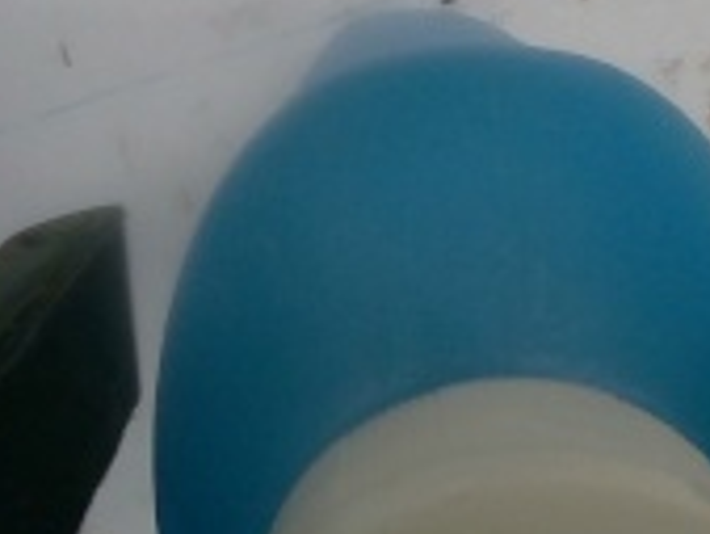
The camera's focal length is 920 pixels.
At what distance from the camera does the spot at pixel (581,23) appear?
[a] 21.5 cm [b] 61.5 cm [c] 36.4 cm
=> [a] 21.5 cm
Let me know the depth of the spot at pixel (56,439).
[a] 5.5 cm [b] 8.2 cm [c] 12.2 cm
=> [b] 8.2 cm
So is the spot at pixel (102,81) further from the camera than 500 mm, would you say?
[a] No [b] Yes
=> [a] No
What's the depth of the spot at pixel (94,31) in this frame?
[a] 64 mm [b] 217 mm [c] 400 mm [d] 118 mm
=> [b] 217 mm
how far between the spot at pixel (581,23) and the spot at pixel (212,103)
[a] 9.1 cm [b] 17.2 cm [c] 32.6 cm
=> [a] 9.1 cm
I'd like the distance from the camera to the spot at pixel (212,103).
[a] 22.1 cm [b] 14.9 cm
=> [a] 22.1 cm
